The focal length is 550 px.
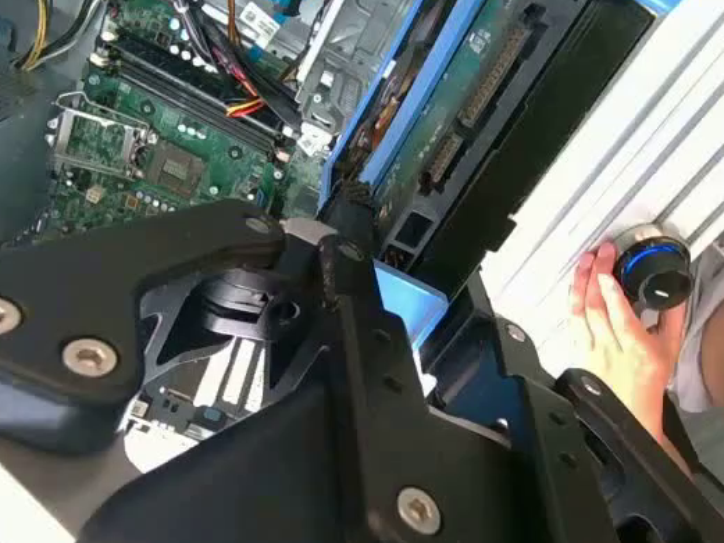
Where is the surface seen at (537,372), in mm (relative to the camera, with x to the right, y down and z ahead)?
(37, 21, 116)

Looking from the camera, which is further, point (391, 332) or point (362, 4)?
point (362, 4)

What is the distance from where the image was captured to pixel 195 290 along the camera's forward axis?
105 millimetres

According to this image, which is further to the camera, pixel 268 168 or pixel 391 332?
pixel 268 168

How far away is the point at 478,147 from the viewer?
11.5cm

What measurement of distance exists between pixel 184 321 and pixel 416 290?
50 millimetres

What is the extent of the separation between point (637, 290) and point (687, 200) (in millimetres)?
94

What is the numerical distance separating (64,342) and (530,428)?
6.8 cm

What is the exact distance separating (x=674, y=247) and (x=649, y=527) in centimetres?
44.3

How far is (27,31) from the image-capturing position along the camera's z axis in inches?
16.30

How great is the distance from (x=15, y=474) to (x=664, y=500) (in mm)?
97

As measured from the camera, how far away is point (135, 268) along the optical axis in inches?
3.24

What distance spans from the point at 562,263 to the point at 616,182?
0.088 m

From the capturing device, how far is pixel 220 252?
0.315 feet

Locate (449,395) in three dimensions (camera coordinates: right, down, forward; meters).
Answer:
(0.020, 0.028, 0.126)

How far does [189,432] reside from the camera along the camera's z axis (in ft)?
1.523

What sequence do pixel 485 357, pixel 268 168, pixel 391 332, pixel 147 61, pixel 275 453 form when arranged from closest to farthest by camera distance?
pixel 275 453 → pixel 391 332 → pixel 485 357 → pixel 147 61 → pixel 268 168

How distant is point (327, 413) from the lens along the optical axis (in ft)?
0.258

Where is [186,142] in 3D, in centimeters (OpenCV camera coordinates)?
(-14.2, -10.5, 44.8)

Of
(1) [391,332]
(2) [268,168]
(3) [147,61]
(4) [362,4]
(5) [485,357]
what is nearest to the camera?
(1) [391,332]

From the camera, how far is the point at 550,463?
3.17 inches

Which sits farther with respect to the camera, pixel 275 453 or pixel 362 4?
pixel 362 4

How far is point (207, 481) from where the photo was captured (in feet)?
0.203
